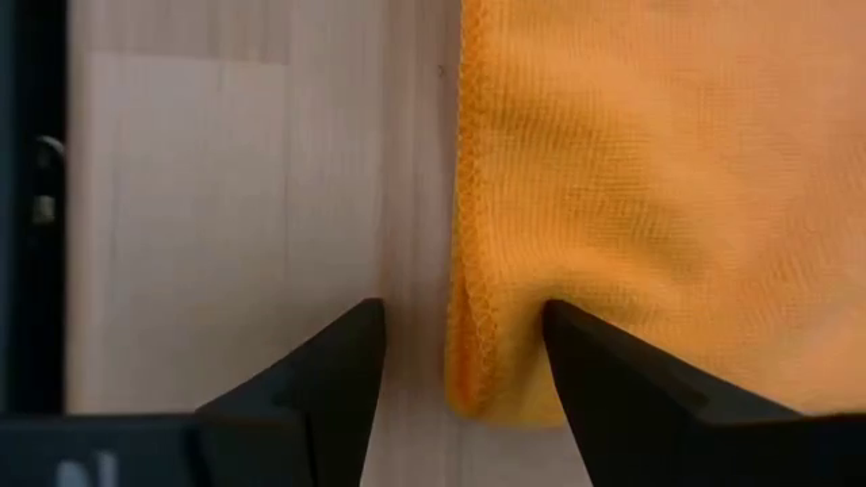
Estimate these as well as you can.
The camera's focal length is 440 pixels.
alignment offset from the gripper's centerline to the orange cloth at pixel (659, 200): Right 0.046 m, up 0.027 m.
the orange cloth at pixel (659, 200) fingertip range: 0.054 m.
